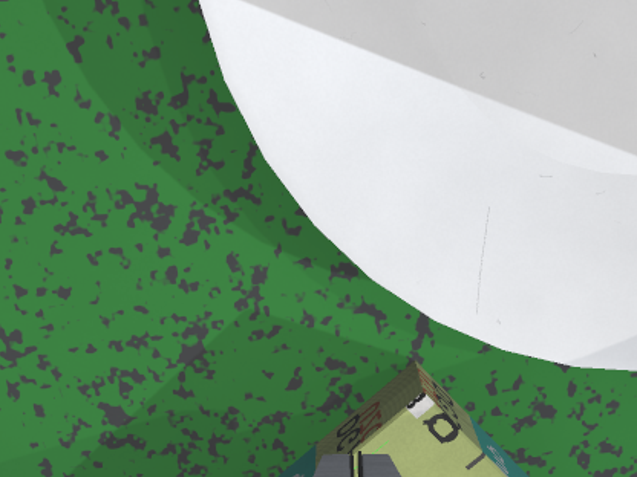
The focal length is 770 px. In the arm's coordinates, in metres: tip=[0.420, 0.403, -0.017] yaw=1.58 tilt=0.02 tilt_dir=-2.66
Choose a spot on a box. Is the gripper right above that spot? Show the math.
Box: at (438, 471)
Where the gripper would land: (351, 370)
Error right in the image ≈ 0.024 m
Error up in the image ≈ -0.020 m
Image right, in the arm's axes = (cos(yaw), sin(yaw)) = (cos(1.58), sin(1.58)) = (-0.009, 1.000)
Image up, in the arm's axes = (-sin(yaw), cos(yaw)) = (-1.000, -0.009)
Move = error right × image right + error up × image up = 0.024 × (-0.009, 1.000) + (-0.020) × (-1.000, -0.009) = (0.020, 0.024) m
New position = tip + move = (0.420, 0.403) + (0.020, 0.024) = (0.440, 0.427) m
Length of the move = √(0.020² + 0.024²) = 0.031 m
Lined up (within 0.02 m)? 0.031 ≥ 0.02, so no
